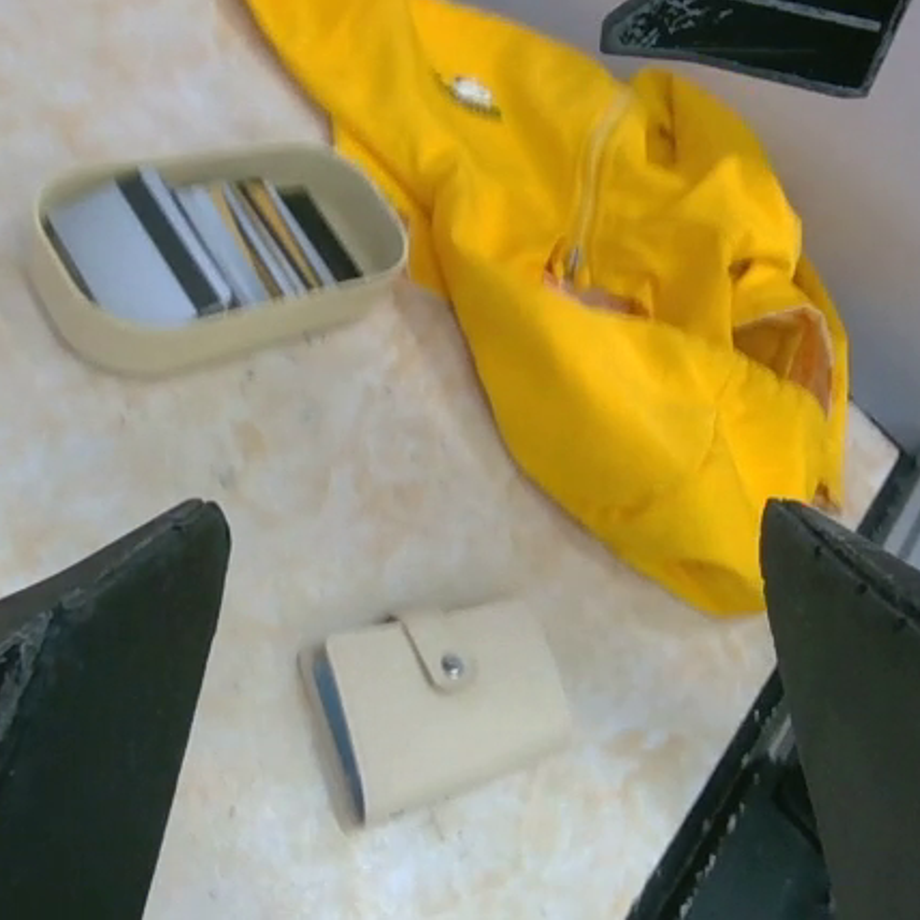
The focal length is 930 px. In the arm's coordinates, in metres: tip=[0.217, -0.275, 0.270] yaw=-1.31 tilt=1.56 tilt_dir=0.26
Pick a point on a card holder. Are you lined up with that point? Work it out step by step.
Card holder: at (433, 684)
Spot straight below the gripper: (173, 880)
Offset right in the picture ~ 0.089 m
Offset up in the picture ~ 0.083 m
Picture right, in the arm's axes = (cos(yaw), sin(yaw)) = (cos(-1.31), sin(-1.31)) = (0.258, -0.966)
Picture up, in the arm's axes = (-sin(yaw), cos(yaw)) = (0.966, 0.258)
Move = offset right * picture right + offset up * picture up = 0.089 * (0.258, -0.966) + 0.083 * (0.966, 0.258) = (0.103, -0.065) m
Target = tip + move = (0.217, -0.275) + (0.103, -0.065) = (0.320, -0.340) m
Distance to move = sqrt(0.103**2 + (-0.065)**2) = 0.122 m
Lined up (within 0.02 m)? 0.122 >= 0.02, so no
